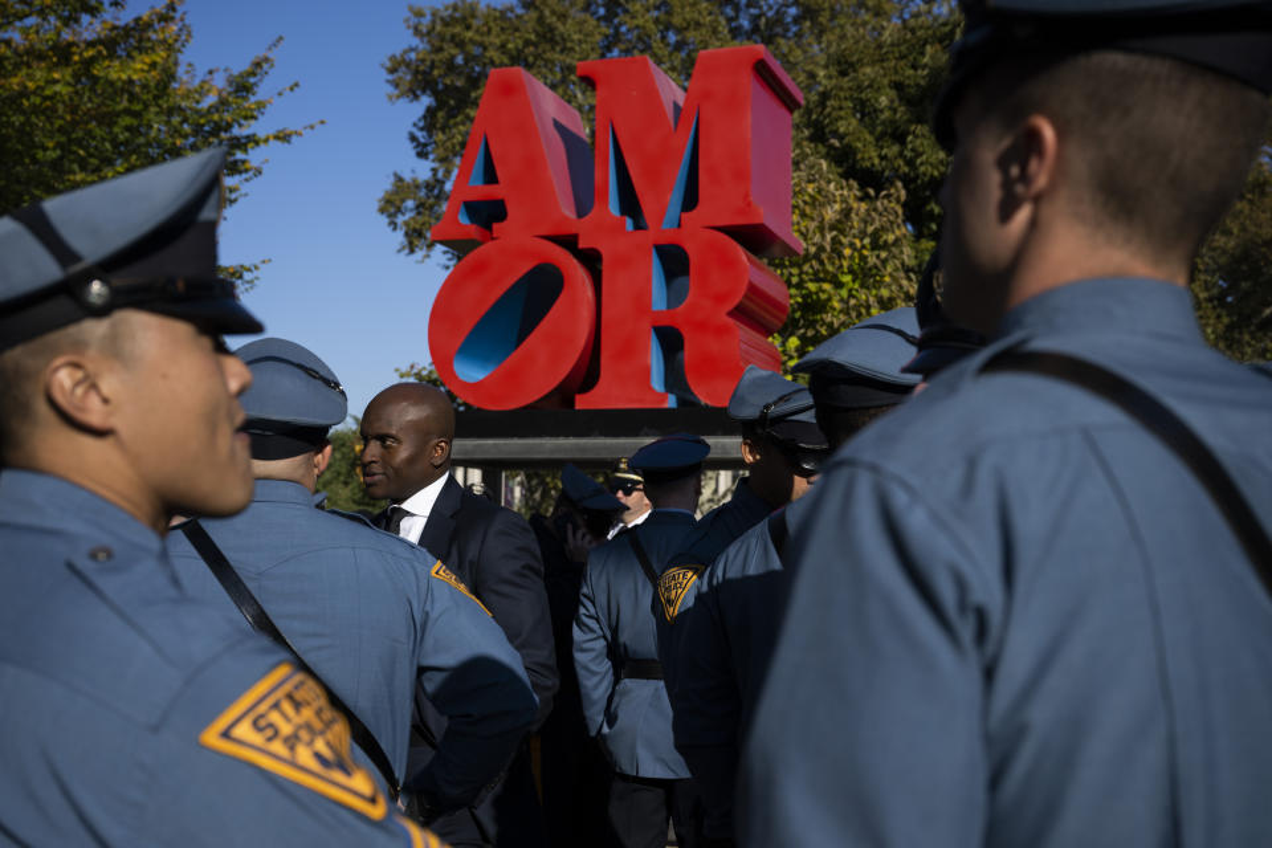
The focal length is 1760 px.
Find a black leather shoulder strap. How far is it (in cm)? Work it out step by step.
Location: (281, 641)
Endpoints: (186, 522), (400, 790)
Size in pixels = sqrt((400 - 186)^2 + (790 - 522)^2) = 343 px
Actual size: about 59.0 cm
Depth = focal length * actual size / size in pixels = 1760 * 59.0 / 343 = 302.7 cm
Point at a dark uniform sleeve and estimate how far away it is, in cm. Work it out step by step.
Location: (702, 697)
Endpoints: (692, 586), (718, 819)
Size in pixels = sqrt((718 - 692)^2 + (819 - 586)^2) = 234 px
Actual size: about 45.7 cm
Depth = focal length * actual size / size in pixels = 1760 * 45.7 / 234 = 343.7 cm
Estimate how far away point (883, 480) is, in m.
1.924
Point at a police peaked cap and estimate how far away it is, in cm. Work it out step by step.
Location: (865, 362)
Endpoints: (812, 391), (917, 333)
Size in pixels = sqrt((917 - 812)^2 + (391 - 333)^2) = 120 px
Actual size: about 21.6 cm
Depth = focal length * actual size / size in pixels = 1760 * 21.6 / 120 = 316.8 cm
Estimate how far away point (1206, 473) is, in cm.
192.9
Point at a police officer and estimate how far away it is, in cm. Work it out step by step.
Location: (361, 592)
Endpoints: (237, 354), (484, 783)
Size in pixels = sqrt((484 - 237)^2 + (783 - 354)^2) = 495 px
Actual size: about 89.1 cm
Depth = focal length * actual size / size in pixels = 1760 * 89.1 / 495 = 316.8 cm
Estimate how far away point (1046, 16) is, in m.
1.992
